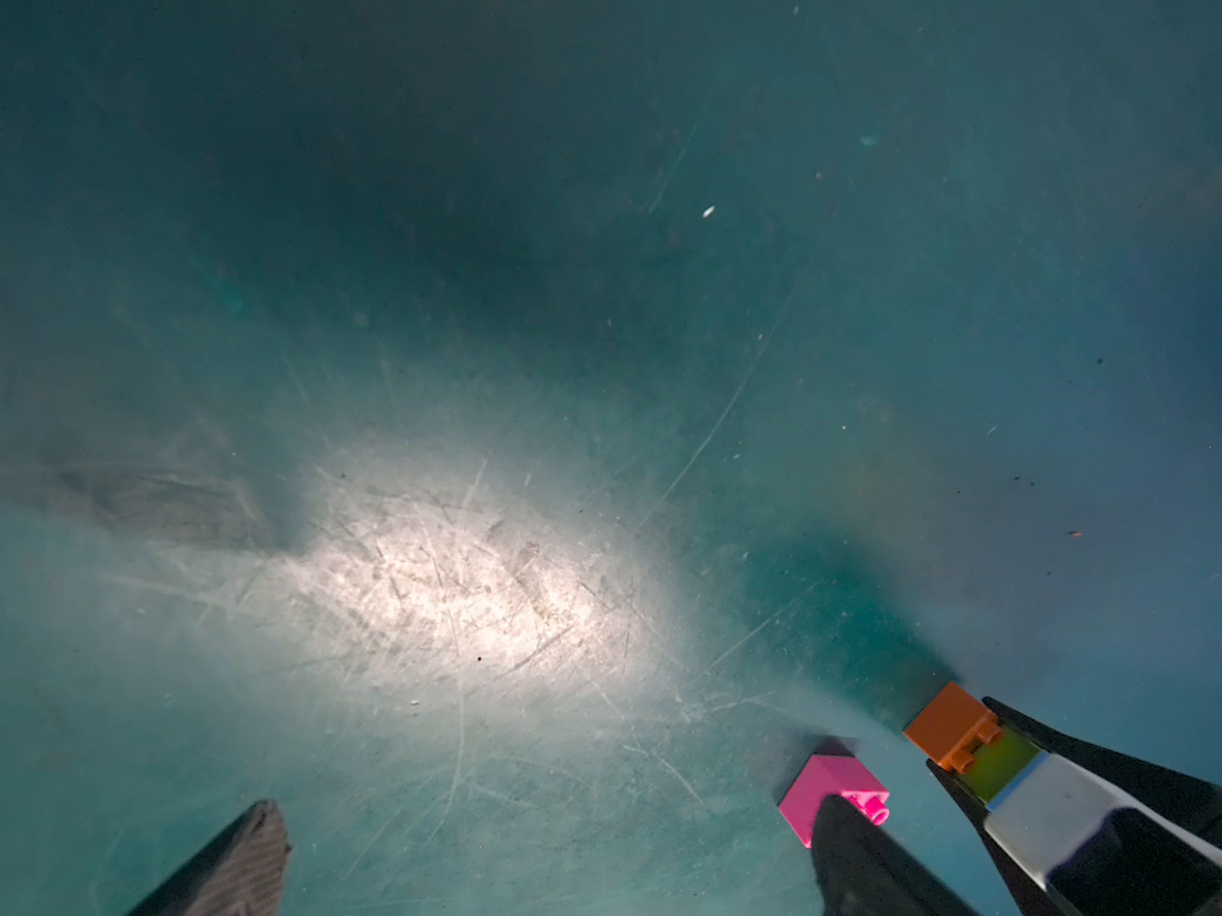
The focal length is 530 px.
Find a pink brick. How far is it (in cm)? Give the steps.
Location: (832, 773)
Edge pixels: (779, 811), (877, 780)
Apparent size = √((877 - 779)² + (811 - 780)²) = 103 px
Actual size ≈ 4.4 cm
Distance = focal length · actual size / apparent size = 530 · 4.4 / 103 = 22.6 cm
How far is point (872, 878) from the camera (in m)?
0.073
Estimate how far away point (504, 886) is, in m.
0.204
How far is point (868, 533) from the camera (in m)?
0.183
